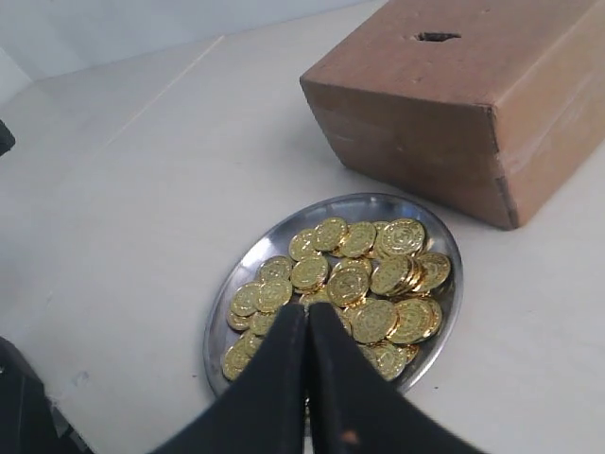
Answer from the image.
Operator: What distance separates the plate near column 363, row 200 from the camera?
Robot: 40.8 cm
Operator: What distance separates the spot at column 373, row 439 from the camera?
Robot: 6.3 cm
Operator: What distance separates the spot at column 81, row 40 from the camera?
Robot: 146.6 cm
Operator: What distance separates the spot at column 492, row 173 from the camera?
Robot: 29.1 cm
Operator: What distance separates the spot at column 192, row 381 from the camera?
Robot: 37.3 cm
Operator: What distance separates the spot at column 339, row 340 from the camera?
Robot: 9.5 cm
